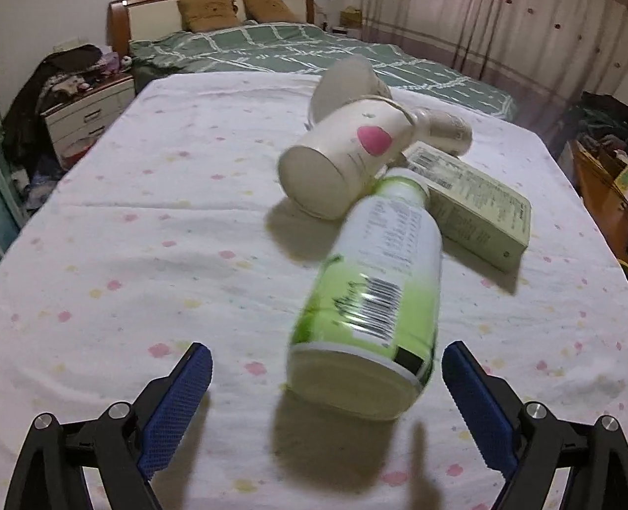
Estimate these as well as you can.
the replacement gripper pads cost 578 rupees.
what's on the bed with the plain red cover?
the bed cover is actually green with a white pattern, and there are brownish pillows on it.

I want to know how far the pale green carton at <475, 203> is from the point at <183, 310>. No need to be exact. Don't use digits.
nineteen centimetres

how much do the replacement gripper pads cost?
they cost 578 rupees.

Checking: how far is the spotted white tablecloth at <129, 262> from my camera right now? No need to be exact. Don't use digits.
sixteen centimetres

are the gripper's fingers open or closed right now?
the gripper is open, with a wide gap between its fingers.

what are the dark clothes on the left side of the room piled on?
on the white cabinet with drawers

